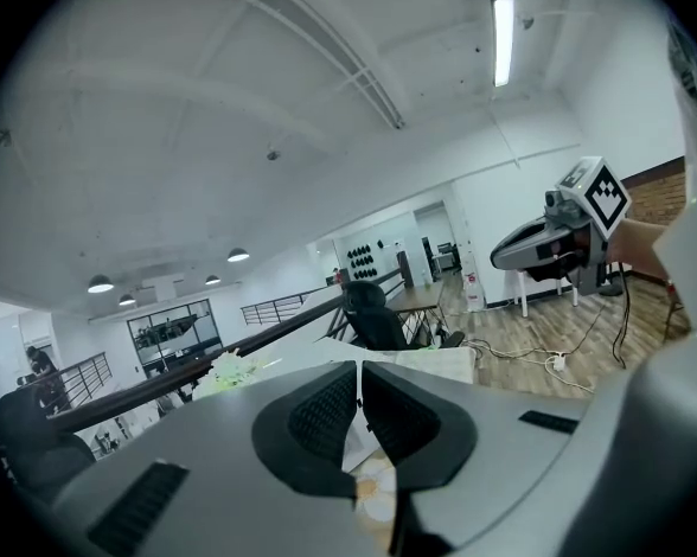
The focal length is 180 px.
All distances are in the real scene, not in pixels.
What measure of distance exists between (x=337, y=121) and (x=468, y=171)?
222.5cm

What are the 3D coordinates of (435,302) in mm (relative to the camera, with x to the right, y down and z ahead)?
(788, 226, 1519)

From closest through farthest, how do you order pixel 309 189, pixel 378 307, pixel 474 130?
pixel 378 307 < pixel 474 130 < pixel 309 189

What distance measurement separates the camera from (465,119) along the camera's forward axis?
1922 millimetres

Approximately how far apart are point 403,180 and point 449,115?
1.40m

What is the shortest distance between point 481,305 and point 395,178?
2629 millimetres

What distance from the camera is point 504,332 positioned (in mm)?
1688

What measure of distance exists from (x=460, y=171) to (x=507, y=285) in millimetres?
1928

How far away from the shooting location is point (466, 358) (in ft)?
1.98

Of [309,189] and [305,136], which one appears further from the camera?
[309,189]

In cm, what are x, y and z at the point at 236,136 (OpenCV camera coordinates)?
(-162.6, -199.8, 191.9)

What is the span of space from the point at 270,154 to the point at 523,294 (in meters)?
3.69

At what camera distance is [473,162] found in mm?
2085

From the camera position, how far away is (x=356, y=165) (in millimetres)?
3062

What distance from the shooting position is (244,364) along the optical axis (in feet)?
0.95

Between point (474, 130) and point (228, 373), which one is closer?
point (228, 373)

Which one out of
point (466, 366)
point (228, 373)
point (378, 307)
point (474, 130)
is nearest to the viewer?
point (228, 373)

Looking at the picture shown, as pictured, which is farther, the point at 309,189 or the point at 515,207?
the point at 309,189

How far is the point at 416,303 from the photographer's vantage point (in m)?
1.67

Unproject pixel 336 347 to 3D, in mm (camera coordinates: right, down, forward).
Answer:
(-37, 201, 502)

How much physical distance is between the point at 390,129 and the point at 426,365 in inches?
141.41

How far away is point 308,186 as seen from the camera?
3695 mm

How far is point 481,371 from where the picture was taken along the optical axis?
4.415ft
